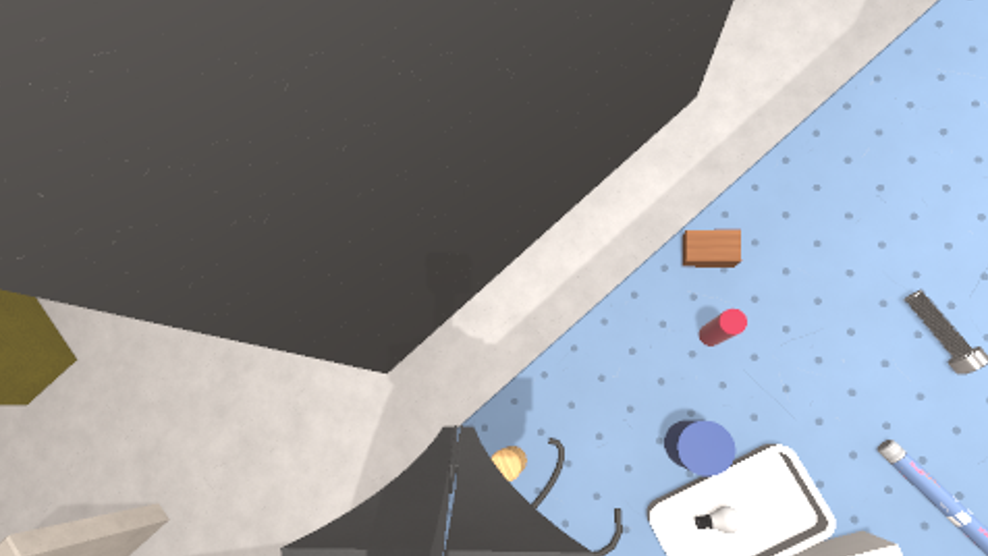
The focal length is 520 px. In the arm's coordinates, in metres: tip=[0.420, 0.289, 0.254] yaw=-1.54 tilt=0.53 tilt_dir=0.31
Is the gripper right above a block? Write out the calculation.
Block: at (710, 247)
Where the gripper would land: (532, 423)
Gap right in the picture ≈ 0.160 m
Gap up in the picture ≈ 0.159 m
Picture right, in the arm's axes = (cos(yaw), sin(yaw)) = (cos(-1.54), sin(-1.54)) = (0.031, -1.000)
Picture up, in the arm's axes = (-sin(yaw), cos(yaw)) = (1.000, 0.031)
Move = gap right × picture right + gap up × picture up = 0.160 × (0.031, -1.000) + 0.159 × (1.000, 0.031) = (0.164, -0.155) m
New position = tip + move = (0.420, 0.289) + (0.164, -0.155) = (0.584, 0.134) m
Distance to move = √(0.164² + (-0.155)²) = 0.226 m
Lined up (within 0.02 m)? 0.226 ≥ 0.02, so no
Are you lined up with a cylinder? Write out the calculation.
Cylinder: at (509, 461)
Where the gripper would land: (532, 423)
Gap right in the picture ≈ -0.014 m
Gap up in the picture ≈ -0.031 m
Picture right, in the arm's axes = (cos(yaw), sin(yaw)) = (cos(-1.54), sin(-1.54)) = (0.031, -1.000)
Picture up, in the arm's axes = (-sin(yaw), cos(yaw)) = (1.000, 0.031)
Move = gap right × picture right + gap up × picture up = -0.014 × (0.031, -1.000) + (-0.031) × (1.000, 0.031) = (-0.031, 0.013) m
New position = tip + move = (0.420, 0.289) + (-0.031, 0.013) = (0.389, 0.302) m
Distance to move = √((-0.031)² + 0.013²) = 0.034 m
Lined up (within 0.02 m)? 0.034 ≥ 0.02, so no
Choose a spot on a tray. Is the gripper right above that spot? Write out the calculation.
Tray: at (764, 511)
Where the gripper would land: (532, 423)
Gap right in the picture ≈ 0.201 m
Gap up in the picture ≈ -0.070 m
Picture right, in the arm's axes = (cos(yaw), sin(yaw)) = (cos(-1.54), sin(-1.54)) = (0.031, -1.000)
Picture up, in the arm's axes = (-sin(yaw), cos(yaw)) = (1.000, 0.031)
Move = gap right × picture right + gap up × picture up = 0.201 × (0.031, -1.000) + (-0.070) × (1.000, 0.031) = (-0.064, -0.203) m
New position = tip + move = (0.420, 0.289) + (-0.064, -0.203) = (0.356, 0.086) m
Distance to move = √((-0.064)² + (-0.203)²) = 0.213 m
Lined up (within 0.02 m)? 0.213 ≥ 0.02, so no
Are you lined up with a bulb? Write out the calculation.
Bulb: at (721, 519)
Where the gripper would land: (532, 423)
Gap right in the picture ≈ 0.161 m
Gap up in the picture ≈ -0.076 m
Picture right, in the arm's axes = (cos(yaw), sin(yaw)) = (cos(-1.54), sin(-1.54)) = (0.031, -1.000)
Picture up, in the arm's axes = (-sin(yaw), cos(yaw)) = (1.000, 0.031)
Move = gap right × picture right + gap up × picture up = 0.161 × (0.031, -1.000) + (-0.076) × (1.000, 0.031) = (-0.071, -0.163) m
New position = tip + move = (0.420, 0.289) + (-0.071, -0.163) = (0.349, 0.126) m
Distance to move = √((-0.071)² + (-0.163)²) = 0.178 m
Lined up (within 0.02 m)? 0.178 ≥ 0.02, so no
